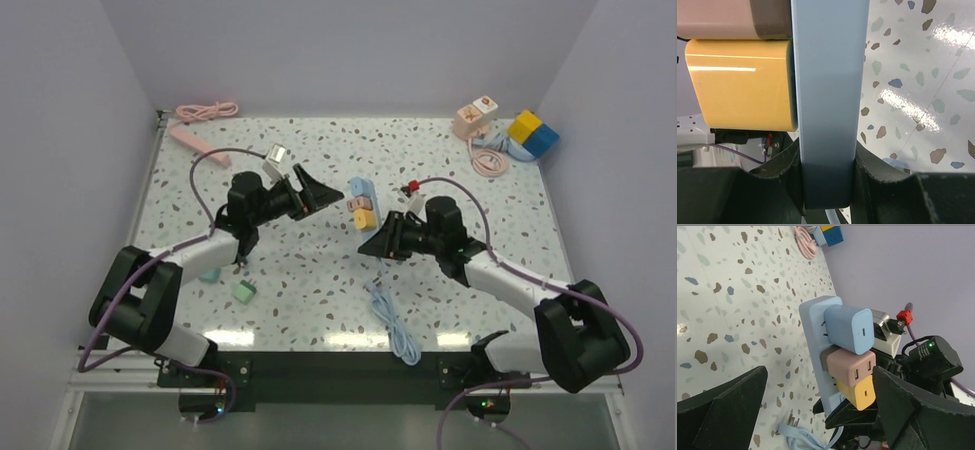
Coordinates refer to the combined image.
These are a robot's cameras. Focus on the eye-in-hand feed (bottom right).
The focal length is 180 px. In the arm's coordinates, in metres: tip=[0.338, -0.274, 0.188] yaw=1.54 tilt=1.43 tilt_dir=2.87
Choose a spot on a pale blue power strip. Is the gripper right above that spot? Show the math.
Pale blue power strip: pixel (814, 365)
Where the gripper would land: (700, 389)
Error right in the picture ≈ 0.048 m
Error up in the picture ≈ 0.023 m
Picture right, in the arm's axes = (cos(yaw), sin(yaw)) = (cos(1.54), sin(1.54)) = (0.031, 1.000)
Picture up, in the arm's axes = (-sin(yaw), cos(yaw)) = (-1.000, 0.031)
Move = error right × picture right + error up × picture up = 0.048 × (0.031, 1.000) + 0.023 × (-1.000, 0.031) = (-0.022, 0.049) m
Goal = tip + move = (0.338, -0.274) + (-0.022, 0.049) = (0.316, -0.225) m
Distance to move = √((-0.022)² + 0.049²) = 0.054 m
Lined up (within 0.02 m)? 0.054 ≥ 0.02, so no
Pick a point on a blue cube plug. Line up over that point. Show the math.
Blue cube plug: pixel (849, 329)
Where the gripper would land: (700, 389)
Error right in the picture ≈ 0.013 m
Error up in the picture ≈ 0.036 m
Picture right, in the arm's axes = (cos(yaw), sin(yaw)) = (cos(1.54), sin(1.54)) = (0.031, 1.000)
Picture up, in the arm's axes = (-sin(yaw), cos(yaw)) = (-1.000, 0.031)
Move = error right × picture right + error up × picture up = 0.013 × (0.031, 1.000) + 0.036 × (-1.000, 0.031) = (-0.036, 0.014) m
Goal = tip + move = (0.338, -0.274) + (-0.036, 0.014) = (0.302, -0.260) m
Distance to move = √((-0.036)² + 0.014²) = 0.039 m
Already lined up (within 0.02 m)? 0.039 ≥ 0.02, so no
